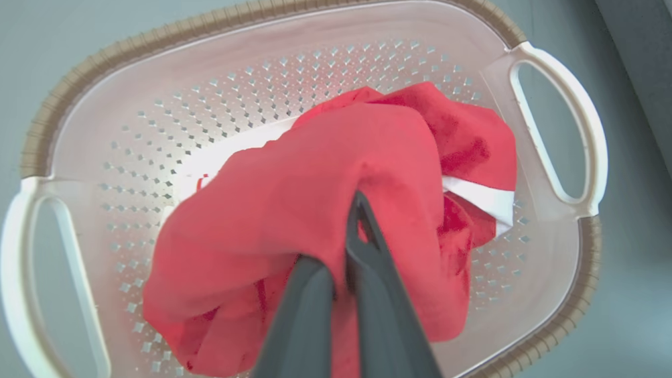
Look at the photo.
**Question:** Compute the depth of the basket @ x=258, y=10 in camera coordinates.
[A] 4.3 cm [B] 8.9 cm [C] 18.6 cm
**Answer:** C

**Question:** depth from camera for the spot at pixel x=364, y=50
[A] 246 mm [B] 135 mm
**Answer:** A

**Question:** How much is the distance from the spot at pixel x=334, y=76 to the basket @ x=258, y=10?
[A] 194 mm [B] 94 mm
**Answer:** B

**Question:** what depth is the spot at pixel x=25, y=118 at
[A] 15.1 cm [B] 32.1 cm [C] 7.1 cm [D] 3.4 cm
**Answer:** B

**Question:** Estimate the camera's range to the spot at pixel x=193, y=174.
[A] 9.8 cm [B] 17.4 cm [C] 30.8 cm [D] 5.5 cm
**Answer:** C

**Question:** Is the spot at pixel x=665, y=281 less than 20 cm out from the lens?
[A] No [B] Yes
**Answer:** A

